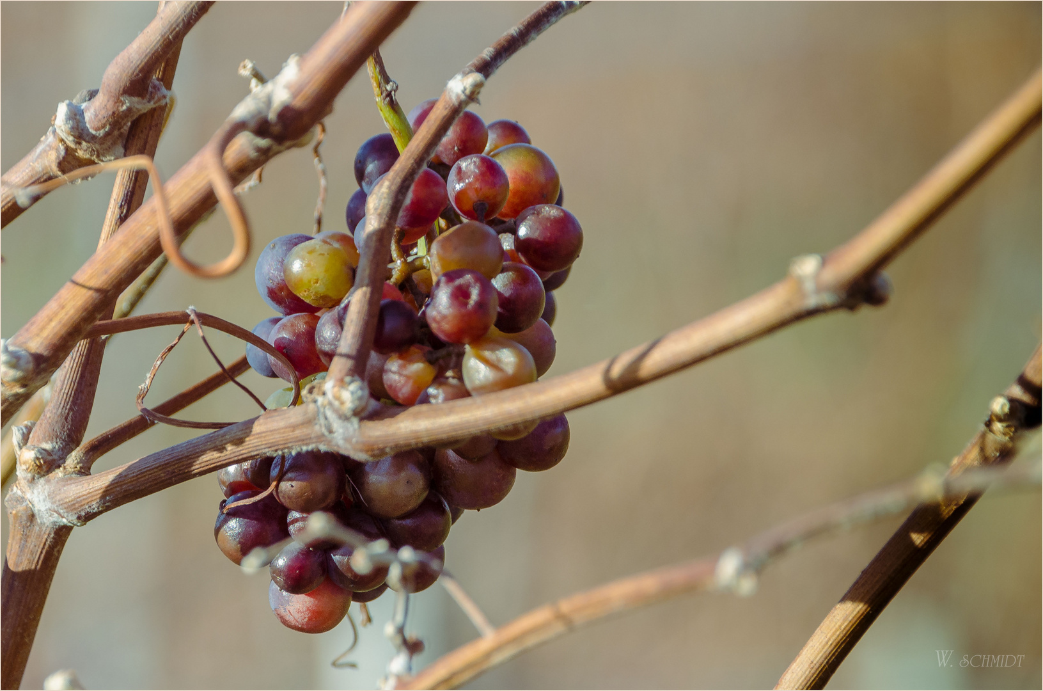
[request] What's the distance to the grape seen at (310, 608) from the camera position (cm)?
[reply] I'd estimate 16.7 cm.
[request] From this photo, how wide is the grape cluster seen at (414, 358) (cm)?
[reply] roughly 6.2 cm
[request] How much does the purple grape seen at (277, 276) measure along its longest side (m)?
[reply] My estimate is 0.015 m.
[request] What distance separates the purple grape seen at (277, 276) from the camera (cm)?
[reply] The camera is 17.1 cm from the purple grape seen at (277, 276).
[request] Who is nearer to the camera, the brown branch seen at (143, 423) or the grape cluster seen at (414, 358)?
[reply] Closer: the grape cluster
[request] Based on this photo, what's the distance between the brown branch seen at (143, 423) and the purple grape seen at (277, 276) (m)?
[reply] Somewhere around 0.039 m.
